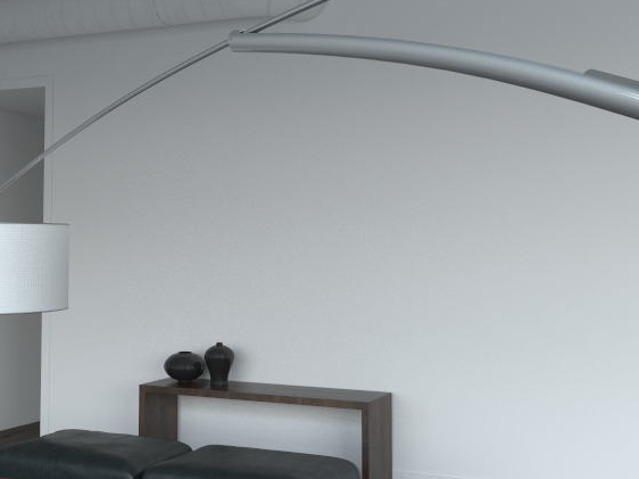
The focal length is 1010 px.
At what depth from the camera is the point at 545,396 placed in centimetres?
528

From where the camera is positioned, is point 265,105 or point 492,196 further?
point 265,105

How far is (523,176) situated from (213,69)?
6.40 feet

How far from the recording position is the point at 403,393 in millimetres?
5558

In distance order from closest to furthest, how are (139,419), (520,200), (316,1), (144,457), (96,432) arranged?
(316,1) < (144,457) < (96,432) < (520,200) < (139,419)

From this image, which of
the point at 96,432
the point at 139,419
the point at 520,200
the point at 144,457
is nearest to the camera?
the point at 144,457

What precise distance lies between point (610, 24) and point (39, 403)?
205 inches

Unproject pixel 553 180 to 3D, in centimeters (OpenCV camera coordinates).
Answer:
(119, -31, 526)

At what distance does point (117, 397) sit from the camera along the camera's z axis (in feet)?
20.5

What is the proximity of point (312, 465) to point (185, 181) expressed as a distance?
88.5 inches

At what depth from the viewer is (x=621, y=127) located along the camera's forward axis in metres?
5.14

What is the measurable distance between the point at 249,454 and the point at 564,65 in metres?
2.52

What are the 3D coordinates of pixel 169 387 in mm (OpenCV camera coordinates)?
(-832, 821, 5614)

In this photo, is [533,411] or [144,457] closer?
[144,457]

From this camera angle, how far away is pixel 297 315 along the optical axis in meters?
5.79

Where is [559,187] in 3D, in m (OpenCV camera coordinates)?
(1.22, -0.27, 5.25)

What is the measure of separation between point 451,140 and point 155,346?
2.19m

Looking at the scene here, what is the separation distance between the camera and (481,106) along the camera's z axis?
540 cm

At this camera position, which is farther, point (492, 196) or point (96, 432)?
point (492, 196)

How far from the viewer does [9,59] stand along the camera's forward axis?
6.57 m

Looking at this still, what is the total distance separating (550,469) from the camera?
17.3ft

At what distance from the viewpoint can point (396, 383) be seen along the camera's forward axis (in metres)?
5.57

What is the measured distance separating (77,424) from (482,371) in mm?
2600
